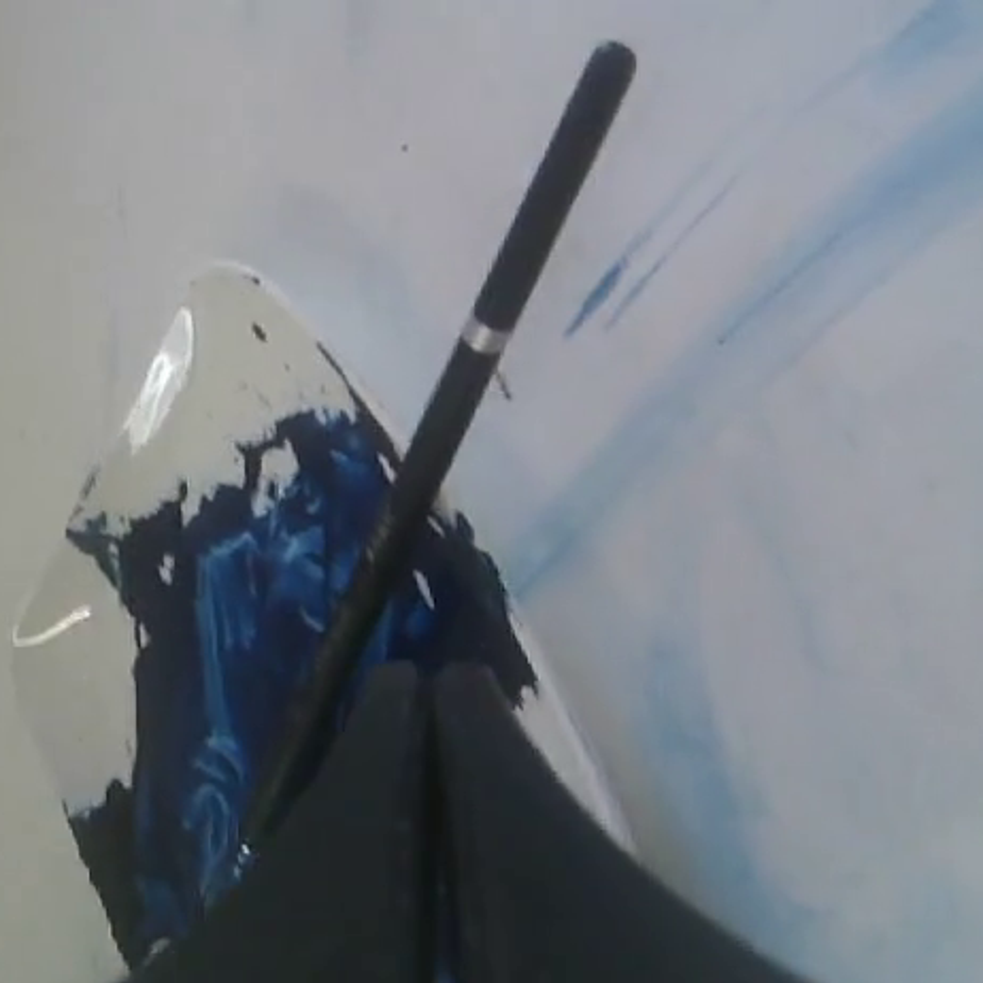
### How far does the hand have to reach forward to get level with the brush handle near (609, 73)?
135 millimeters

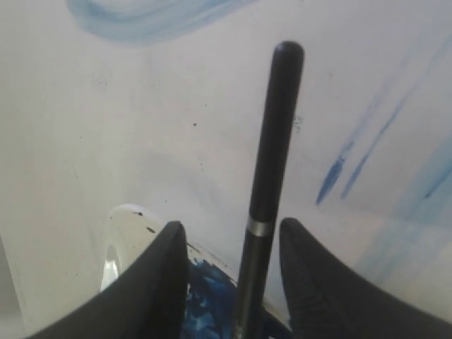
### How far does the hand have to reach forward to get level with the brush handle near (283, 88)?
26 millimeters

